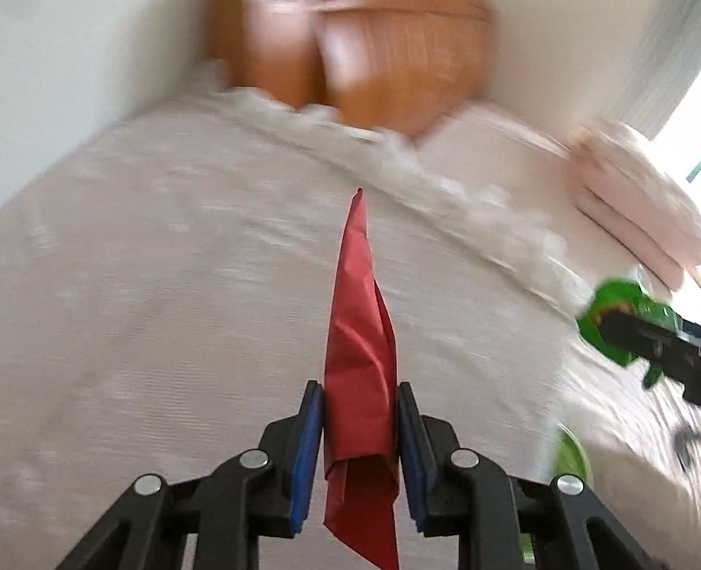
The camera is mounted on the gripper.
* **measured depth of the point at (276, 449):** 8.1 cm.
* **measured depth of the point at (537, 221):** 93.6 cm.
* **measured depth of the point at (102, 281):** 22.9 cm.
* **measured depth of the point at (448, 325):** 26.5 cm.
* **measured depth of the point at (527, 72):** 130.0 cm.
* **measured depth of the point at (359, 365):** 11.6 cm.
